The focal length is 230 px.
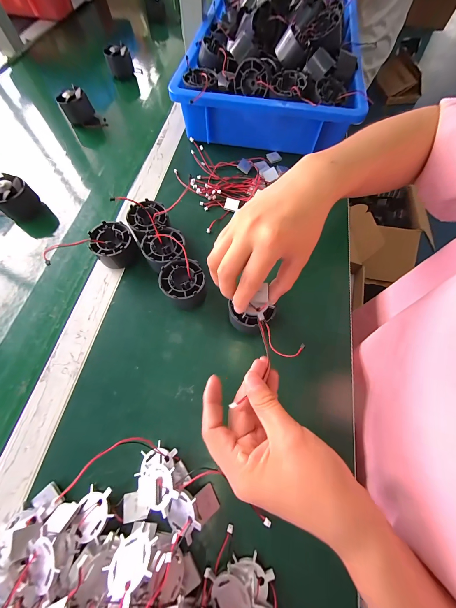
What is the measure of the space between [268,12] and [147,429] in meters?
0.613

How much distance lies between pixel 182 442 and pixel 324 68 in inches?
20.73

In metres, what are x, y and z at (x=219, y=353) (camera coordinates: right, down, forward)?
(-0.010, 0.057, 0.264)

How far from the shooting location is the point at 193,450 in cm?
22.4

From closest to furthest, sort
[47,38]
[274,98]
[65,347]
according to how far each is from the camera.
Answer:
[65,347] < [274,98] < [47,38]

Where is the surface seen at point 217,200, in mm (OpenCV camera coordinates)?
(-16, -158, 352)

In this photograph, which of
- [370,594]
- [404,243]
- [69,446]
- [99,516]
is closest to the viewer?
[370,594]

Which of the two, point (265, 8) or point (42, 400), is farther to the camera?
point (265, 8)

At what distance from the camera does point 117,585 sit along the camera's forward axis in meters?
0.162

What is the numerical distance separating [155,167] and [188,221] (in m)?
0.133

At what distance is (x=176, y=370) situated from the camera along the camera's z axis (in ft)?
0.839

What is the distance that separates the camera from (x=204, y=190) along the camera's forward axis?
352 millimetres

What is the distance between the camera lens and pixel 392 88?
67.56 inches

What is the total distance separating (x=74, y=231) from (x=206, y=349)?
0.263m

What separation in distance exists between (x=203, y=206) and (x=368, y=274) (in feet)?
2.592

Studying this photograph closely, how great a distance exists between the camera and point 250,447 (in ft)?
0.541

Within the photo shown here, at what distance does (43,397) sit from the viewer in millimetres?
242

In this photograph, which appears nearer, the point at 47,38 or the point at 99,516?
the point at 99,516

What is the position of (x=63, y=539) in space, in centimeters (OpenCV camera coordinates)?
(-13.5, 19.4, 18.8)

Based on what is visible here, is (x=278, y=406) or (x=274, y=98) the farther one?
(x=274, y=98)

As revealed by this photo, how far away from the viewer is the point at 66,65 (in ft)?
1.989

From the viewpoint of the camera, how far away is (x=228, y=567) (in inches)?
7.22

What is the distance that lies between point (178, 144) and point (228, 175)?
0.356 feet
